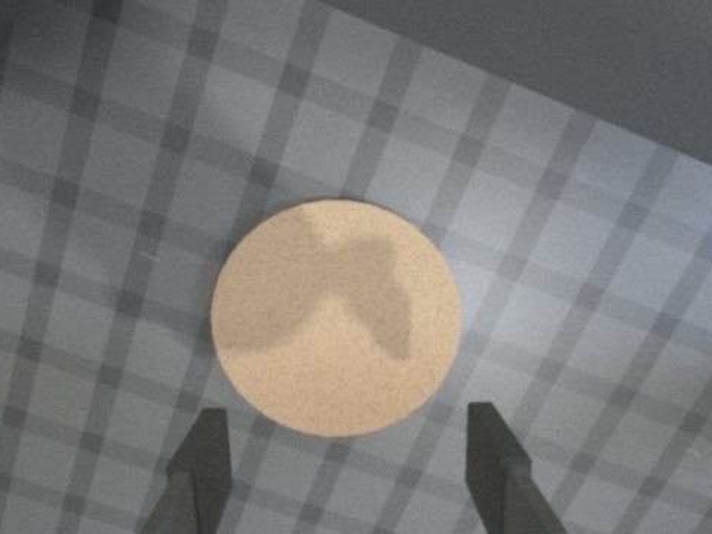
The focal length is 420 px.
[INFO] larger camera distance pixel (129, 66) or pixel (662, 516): Pixel (662, 516)
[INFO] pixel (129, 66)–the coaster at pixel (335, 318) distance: 5 inches
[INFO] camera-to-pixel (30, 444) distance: 7 inches
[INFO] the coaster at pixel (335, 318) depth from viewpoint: 7 inches
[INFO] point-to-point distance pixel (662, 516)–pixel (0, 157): 13 inches
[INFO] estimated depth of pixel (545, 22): 6 inches
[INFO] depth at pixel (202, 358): 7 inches
